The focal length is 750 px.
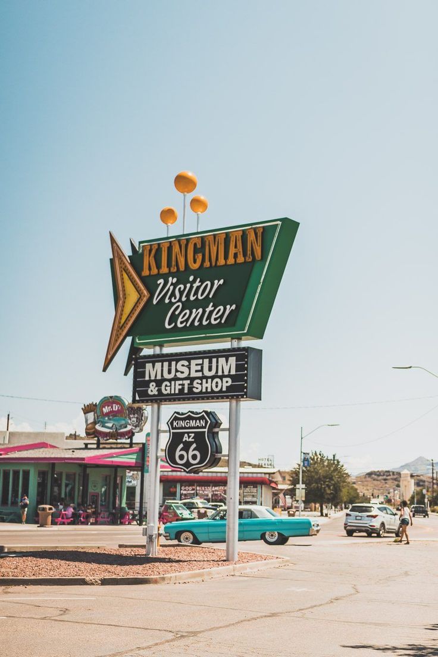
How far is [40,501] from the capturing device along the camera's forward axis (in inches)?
1804

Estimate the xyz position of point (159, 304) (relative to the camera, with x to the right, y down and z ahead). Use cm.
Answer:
(-181, -71, 2258)

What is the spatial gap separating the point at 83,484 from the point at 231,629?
38.0m

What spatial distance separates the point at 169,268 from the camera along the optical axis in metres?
22.5

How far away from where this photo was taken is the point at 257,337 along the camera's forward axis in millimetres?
20844

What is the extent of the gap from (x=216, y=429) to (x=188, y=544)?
6.15 m

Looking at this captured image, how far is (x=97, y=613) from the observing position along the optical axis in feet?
37.8

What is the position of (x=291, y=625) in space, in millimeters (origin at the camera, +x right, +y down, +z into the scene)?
(1061, 4327, 10867)

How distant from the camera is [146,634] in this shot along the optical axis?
9.87 m

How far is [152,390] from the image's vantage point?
22109mm

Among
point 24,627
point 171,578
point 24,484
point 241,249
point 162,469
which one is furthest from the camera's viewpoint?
point 162,469

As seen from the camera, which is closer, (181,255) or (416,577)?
(416,577)

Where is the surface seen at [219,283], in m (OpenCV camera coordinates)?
(0.01, -1.28, 21.30)

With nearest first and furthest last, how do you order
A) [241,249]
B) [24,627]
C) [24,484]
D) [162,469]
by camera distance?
[24,627] < [241,249] < [24,484] < [162,469]

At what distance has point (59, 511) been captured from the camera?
43938 millimetres

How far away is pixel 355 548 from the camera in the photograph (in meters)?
29.1

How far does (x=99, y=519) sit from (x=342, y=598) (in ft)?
114

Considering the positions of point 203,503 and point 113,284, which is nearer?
point 113,284

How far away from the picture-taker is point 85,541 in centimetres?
2942

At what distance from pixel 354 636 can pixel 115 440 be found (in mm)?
41405

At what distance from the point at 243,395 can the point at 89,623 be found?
408 inches

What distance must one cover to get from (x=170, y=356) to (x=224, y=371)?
6.50 ft

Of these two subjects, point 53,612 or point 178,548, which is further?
point 178,548
